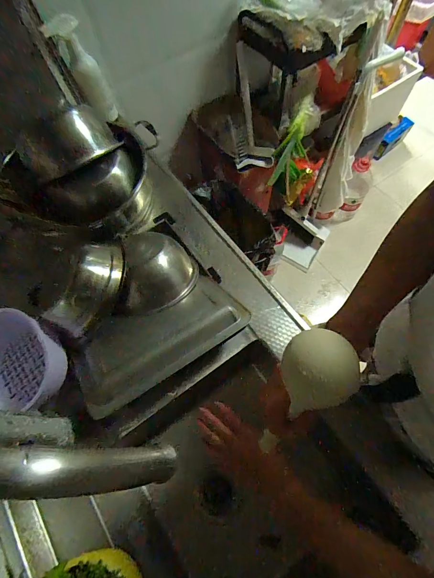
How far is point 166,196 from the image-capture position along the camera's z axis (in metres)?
0.69

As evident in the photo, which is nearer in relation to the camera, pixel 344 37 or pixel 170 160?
pixel 344 37

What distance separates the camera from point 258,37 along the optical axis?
853mm

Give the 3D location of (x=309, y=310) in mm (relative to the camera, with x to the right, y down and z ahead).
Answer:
(458, 108, 1450)

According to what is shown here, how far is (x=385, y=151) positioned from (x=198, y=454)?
1987 mm

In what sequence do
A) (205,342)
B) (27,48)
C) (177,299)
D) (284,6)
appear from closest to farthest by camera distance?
(205,342)
(177,299)
(27,48)
(284,6)

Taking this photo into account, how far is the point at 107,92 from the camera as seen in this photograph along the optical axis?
0.80m

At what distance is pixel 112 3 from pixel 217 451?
1126 millimetres

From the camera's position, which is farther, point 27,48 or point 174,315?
point 27,48

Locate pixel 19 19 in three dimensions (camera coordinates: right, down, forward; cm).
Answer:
(-40.8, -55.8, 60.6)

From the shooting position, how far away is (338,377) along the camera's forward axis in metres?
0.27

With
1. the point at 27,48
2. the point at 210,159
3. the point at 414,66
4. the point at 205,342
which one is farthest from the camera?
the point at 414,66

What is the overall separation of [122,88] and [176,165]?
1.092 ft

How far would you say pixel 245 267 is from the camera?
63.4 cm

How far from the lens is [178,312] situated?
515mm

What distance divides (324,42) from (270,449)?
105.6 centimetres

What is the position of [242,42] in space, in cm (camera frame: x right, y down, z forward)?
(7.4, -72.9, 86.6)

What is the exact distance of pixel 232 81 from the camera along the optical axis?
106.1 centimetres

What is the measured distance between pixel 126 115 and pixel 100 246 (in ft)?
3.07

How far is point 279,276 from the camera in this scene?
58.66 inches

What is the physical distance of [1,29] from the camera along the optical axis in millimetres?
599

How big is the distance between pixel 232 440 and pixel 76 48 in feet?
3.07

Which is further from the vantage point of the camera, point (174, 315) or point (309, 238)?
point (309, 238)
